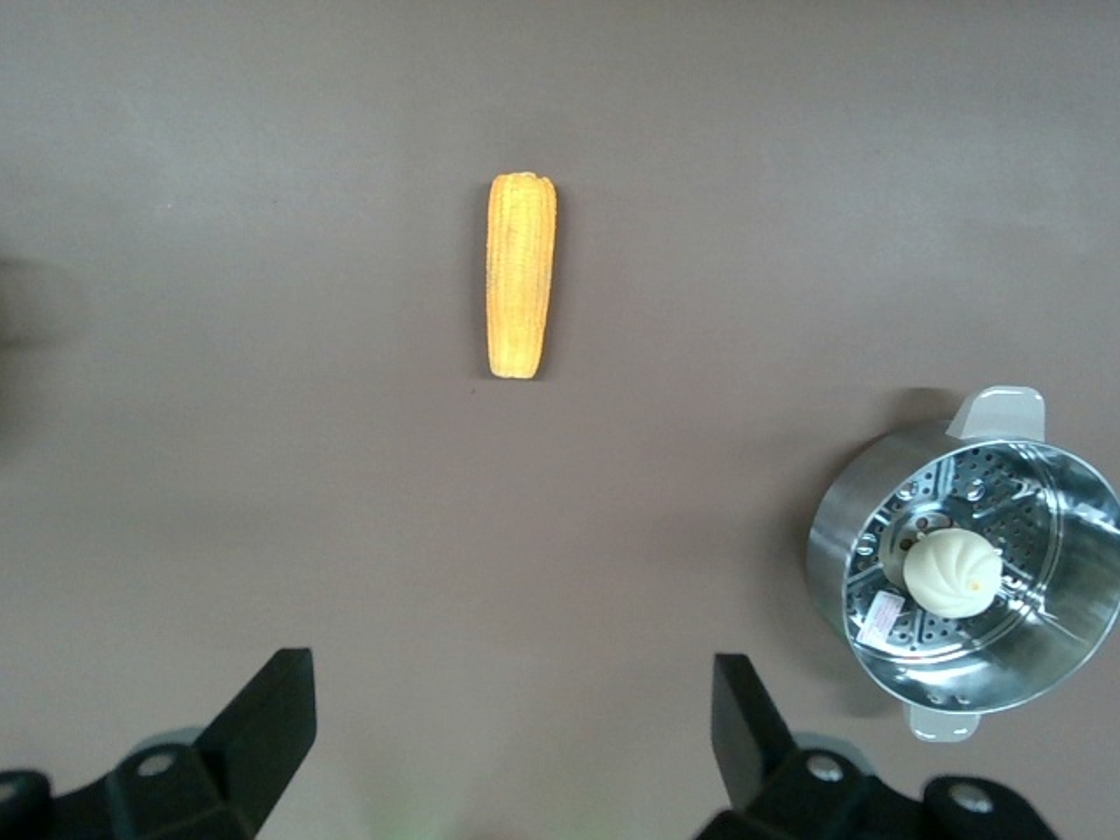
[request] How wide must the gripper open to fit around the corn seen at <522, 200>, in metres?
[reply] around 0.047 metres
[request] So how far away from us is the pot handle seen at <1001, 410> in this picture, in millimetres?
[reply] around 521 millimetres
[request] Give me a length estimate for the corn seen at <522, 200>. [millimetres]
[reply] around 151 millimetres
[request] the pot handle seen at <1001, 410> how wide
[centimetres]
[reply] around 3.8 centimetres
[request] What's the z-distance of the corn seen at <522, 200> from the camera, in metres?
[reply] around 0.492 metres
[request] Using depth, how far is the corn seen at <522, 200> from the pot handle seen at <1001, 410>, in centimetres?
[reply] around 40.1 centimetres
